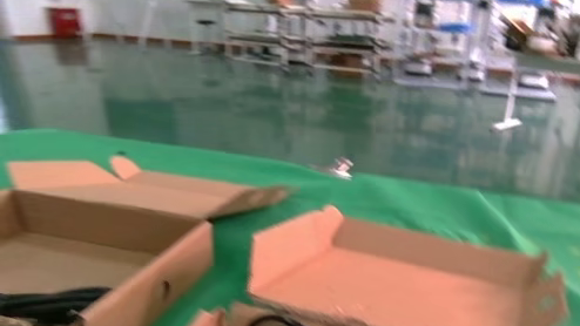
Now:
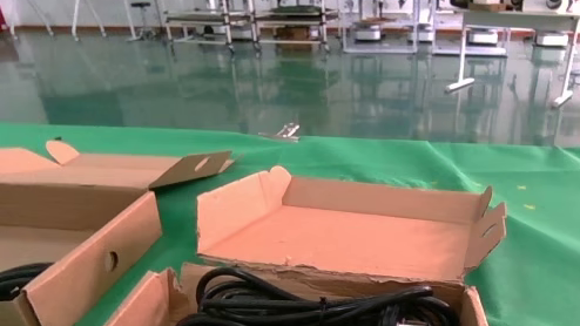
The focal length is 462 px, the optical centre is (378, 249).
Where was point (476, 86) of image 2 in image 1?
[521, 127]
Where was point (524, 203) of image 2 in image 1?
[578, 269]
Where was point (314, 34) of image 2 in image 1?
[365, 63]
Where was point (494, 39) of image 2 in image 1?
[544, 82]
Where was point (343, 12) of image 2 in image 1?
[396, 44]
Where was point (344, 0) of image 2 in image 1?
[398, 33]
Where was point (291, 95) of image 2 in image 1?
[338, 120]
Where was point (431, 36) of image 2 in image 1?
[481, 75]
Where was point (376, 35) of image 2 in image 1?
[426, 69]
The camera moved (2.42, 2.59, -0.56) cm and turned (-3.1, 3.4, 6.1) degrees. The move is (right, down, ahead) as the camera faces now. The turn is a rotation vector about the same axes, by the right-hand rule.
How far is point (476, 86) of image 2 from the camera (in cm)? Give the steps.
Match in image 1: (521, 127)
Lens distortion: small
Corrected for the turn = (521, 127) rotated by (3.1, -3.4, -6.1) degrees = (479, 89)
Parallax in x = 479 − 476 = 3 px, too small to triangulate
Estimated depth ≈ 358.5 cm
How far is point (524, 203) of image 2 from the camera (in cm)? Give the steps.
Match in image 1: (578, 269)
Lens distortion: small
Corrected for the turn = (578, 269) rotated by (3.1, -3.4, -6.1) degrees = (546, 224)
Parallax in x = 546 − 524 = 22 px
Pixels from centre = 546 − 378 = 168 px
Depth = (focal length × move right − pixels from centre × move ahead) / parallax = (462 × 2.42 − 168 × (-0.56)) / 22 = (1118.04 − (-94.08)) / 22 = 1212.12 / 22 = 55.1 cm
